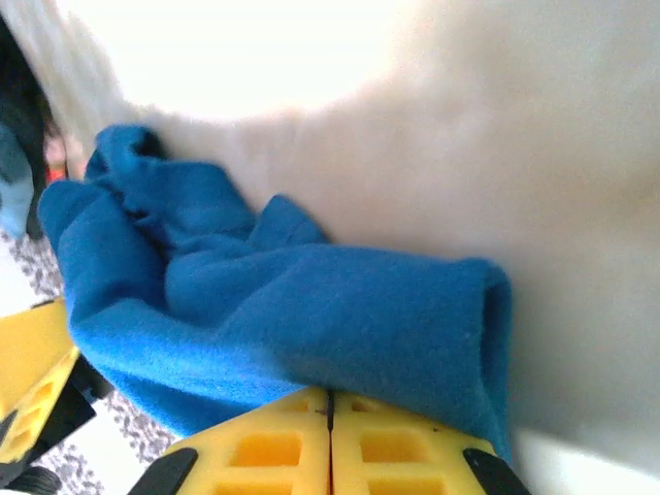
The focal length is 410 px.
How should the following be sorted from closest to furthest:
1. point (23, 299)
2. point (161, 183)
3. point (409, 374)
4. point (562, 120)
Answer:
point (562, 120) < point (409, 374) < point (161, 183) < point (23, 299)

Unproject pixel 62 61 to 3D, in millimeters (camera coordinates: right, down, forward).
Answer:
(-163, -116, 244)

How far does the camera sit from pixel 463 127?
0.062 meters

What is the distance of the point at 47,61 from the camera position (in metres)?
0.275

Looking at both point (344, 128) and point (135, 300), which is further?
point (135, 300)

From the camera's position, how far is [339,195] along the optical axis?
0.094 meters

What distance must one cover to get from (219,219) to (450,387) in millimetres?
89

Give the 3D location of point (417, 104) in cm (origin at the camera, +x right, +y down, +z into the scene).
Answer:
(1.4, -2.4, 6.7)

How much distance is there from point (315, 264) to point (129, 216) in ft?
0.322

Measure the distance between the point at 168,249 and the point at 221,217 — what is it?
2.7cm

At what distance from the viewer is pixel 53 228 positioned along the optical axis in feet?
0.535

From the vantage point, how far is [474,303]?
0.069m

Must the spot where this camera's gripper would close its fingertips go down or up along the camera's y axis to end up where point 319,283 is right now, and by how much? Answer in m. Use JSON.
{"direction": "up", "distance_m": 0.029}

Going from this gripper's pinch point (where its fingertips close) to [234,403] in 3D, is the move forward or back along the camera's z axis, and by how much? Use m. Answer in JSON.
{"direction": "forward", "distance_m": 0.023}

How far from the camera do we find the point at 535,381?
7.4 cm

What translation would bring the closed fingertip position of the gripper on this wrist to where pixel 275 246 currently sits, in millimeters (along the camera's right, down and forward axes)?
(-16, -37, 21)

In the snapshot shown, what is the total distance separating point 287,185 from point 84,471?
809 mm

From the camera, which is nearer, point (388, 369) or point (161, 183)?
point (388, 369)

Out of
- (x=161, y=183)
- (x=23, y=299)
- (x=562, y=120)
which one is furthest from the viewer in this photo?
(x=23, y=299)

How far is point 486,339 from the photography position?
0.241ft

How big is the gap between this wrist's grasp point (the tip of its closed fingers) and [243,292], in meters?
0.037

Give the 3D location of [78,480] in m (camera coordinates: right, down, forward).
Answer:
(-0.427, 0.388, 0.682)

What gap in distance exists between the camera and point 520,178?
0.059m

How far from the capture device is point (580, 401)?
68 mm

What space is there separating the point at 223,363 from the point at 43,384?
0.097m

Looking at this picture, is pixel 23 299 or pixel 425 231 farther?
pixel 23 299
